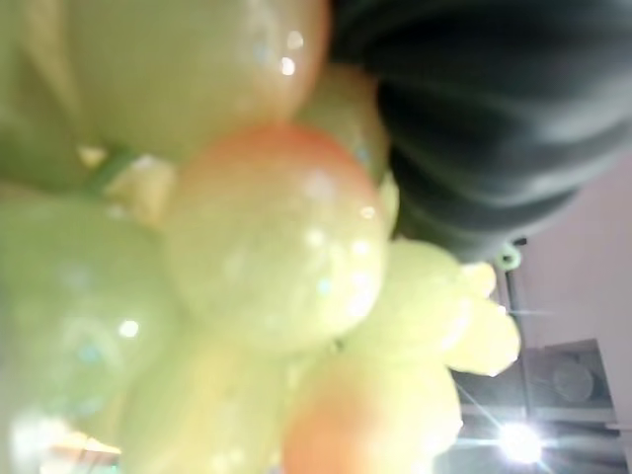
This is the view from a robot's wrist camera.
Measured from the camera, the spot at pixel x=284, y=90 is 2.2 inches away.
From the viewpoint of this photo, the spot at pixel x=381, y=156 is 2.6 inches away.
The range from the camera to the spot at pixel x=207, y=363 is 2.4 inches.
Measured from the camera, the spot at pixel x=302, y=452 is 2.4 inches away.
